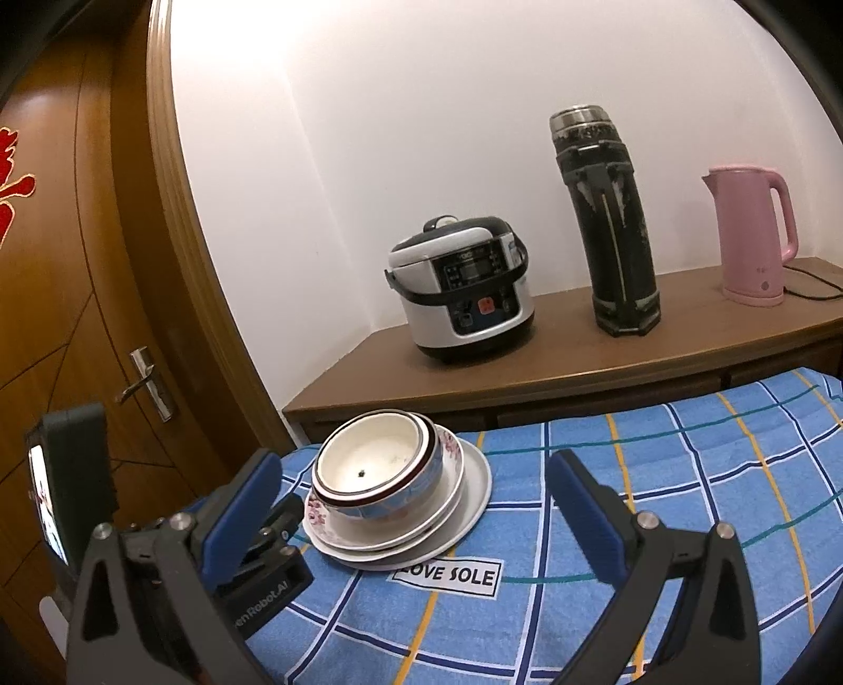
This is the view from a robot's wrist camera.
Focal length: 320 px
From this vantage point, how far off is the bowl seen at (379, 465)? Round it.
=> 33 centimetres
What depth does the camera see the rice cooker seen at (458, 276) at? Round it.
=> 43 centimetres
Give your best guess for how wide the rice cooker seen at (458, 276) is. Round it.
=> 20 centimetres
